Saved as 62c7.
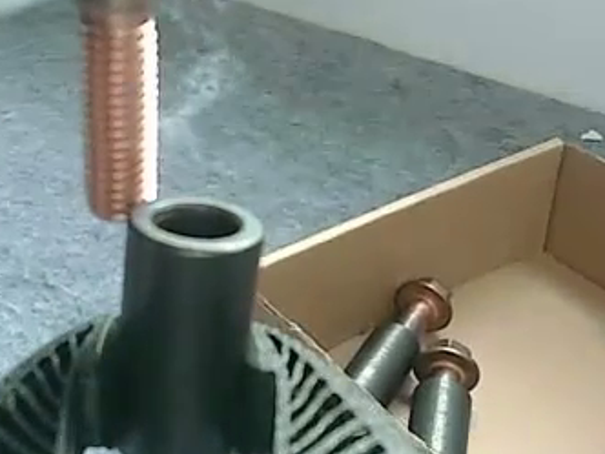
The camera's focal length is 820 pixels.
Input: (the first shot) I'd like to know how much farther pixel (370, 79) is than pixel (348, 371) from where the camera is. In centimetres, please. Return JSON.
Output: {"answer_cm": 22.1}
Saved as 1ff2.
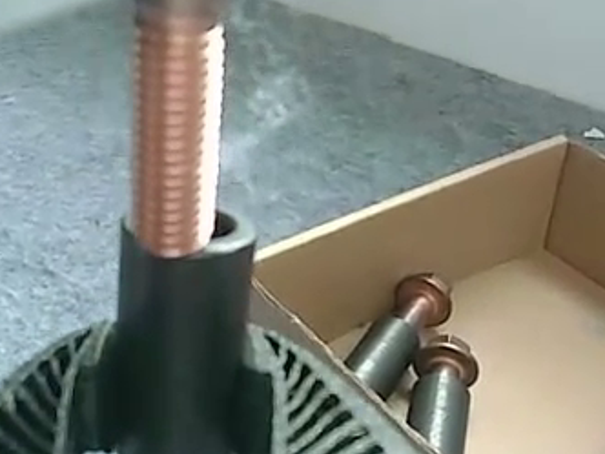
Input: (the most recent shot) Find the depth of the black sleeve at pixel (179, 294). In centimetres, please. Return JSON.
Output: {"answer_cm": 10.2}
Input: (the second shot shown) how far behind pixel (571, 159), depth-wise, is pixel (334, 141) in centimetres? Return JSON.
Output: {"answer_cm": 9.0}
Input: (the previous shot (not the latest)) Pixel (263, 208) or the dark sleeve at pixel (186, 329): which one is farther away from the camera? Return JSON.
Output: {"answer": "pixel (263, 208)"}
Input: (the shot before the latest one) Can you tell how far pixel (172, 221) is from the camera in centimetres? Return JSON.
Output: {"answer_cm": 11.0}
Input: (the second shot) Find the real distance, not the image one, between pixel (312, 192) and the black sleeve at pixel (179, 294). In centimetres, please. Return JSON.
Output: {"answer_cm": 27.7}
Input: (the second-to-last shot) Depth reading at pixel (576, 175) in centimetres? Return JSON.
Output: {"answer_cm": 32.7}
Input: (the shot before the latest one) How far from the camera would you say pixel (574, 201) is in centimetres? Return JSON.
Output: {"answer_cm": 33.2}
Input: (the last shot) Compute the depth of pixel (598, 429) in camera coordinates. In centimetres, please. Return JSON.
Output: {"answer_cm": 27.6}
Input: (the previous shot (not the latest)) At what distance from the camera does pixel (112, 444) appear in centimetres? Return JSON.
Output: {"answer_cm": 11.1}
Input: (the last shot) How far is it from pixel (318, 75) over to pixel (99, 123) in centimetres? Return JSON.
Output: {"answer_cm": 13.5}
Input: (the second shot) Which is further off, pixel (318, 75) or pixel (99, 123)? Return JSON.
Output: {"answer": "pixel (318, 75)"}
